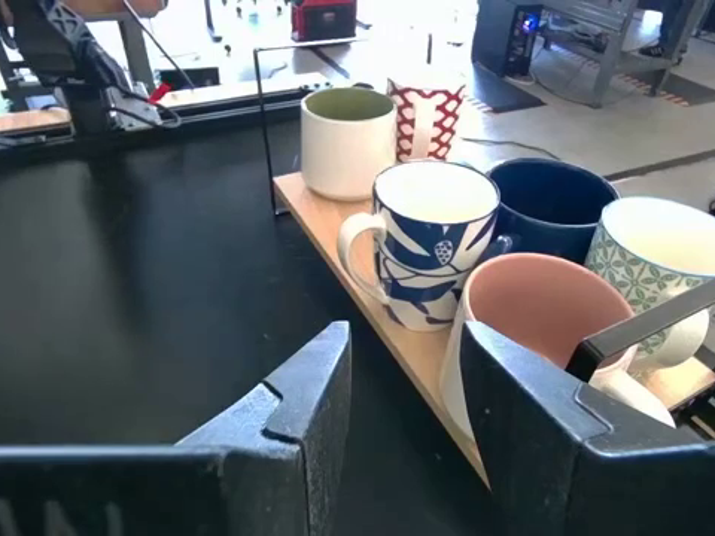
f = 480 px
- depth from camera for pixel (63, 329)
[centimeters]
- 41.8 centimeters
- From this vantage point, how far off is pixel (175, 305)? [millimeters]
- 443 millimeters
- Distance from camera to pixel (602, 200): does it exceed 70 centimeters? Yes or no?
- no
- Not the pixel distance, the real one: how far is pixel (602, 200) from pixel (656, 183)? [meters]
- 2.306 meters
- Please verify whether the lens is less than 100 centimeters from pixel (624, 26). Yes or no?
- no
